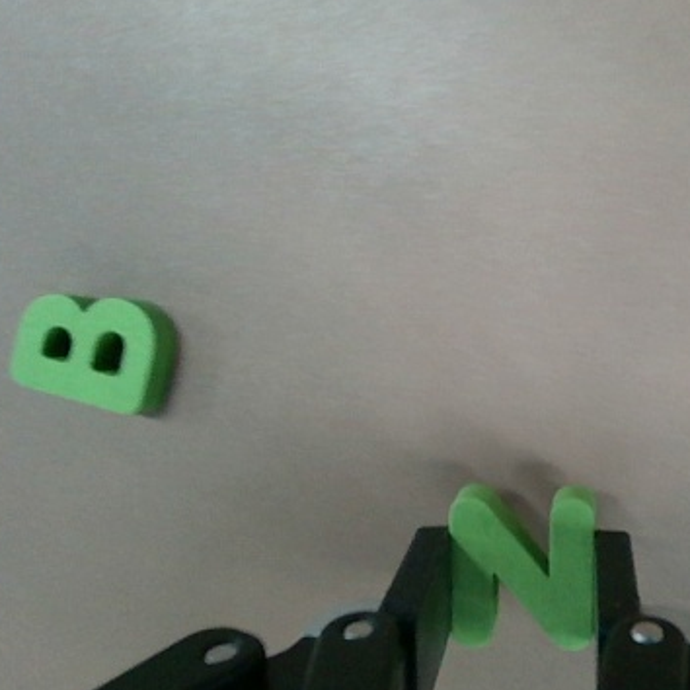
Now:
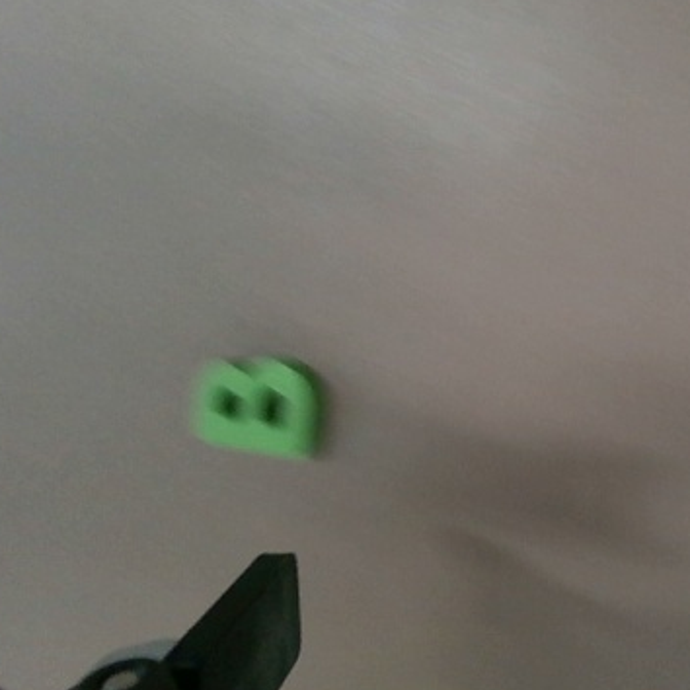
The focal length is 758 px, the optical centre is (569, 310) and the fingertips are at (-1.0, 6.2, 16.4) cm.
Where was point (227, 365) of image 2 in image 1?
[68, 301]
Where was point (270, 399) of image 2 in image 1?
[109, 341]
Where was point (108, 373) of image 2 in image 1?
out of view
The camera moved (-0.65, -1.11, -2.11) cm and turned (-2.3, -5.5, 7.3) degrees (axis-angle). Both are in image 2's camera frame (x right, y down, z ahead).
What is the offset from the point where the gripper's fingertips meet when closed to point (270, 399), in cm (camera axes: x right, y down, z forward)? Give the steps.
Match in image 1: (109, 341)
Lens distortion: small
Without the rotation = (109, 341) rotated by (2.3, 5.5, -7.3) degrees = (209, 360)
Shift in x = 209 - 270 = -61 px
Pixels from centre = 209 - 569 = -360 px
Depth = (focal length * move right - pixels from centre * move ahead) / shift = (758 * (-0.65) - (-360) * (-2.11)) / (-61) = (-492.7 - 759.6) / (-61) = -1252.3 / (-61) = 20.5 cm
Right of the camera = (x - centre x) * depth / focal length = (270 - 569) * 20.5 / 758 = -8.1 cm
Down from the camera = (y - centre y) * depth / focal length = (399 - 310) * 20.5 / 758 = 2.4 cm
Offset = (right, down, depth) - fingertips = (-8.1, 2.4, 20.5) - (-1.0, 6.2, 16.4) = (-7.1, -3.8, 4.1) cm
If I closed now, would that point be between the fingertips? no
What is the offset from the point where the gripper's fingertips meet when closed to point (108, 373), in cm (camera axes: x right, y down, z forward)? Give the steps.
Match in image 1: out of view, so can't triangulate
Depth by eye ≈ 20.9 cm
Right of the camera ≈ -12.9 cm
Down from the camera ≈ 1.7 cm
Offset = (right, down, depth) - fingertips = (-12.9, 1.7, 20.9) - (-1.0, 6.2, 16.4) = (-11.9, -4.5, 4.5) cm
If I closed now, would that point be between the fingertips? no
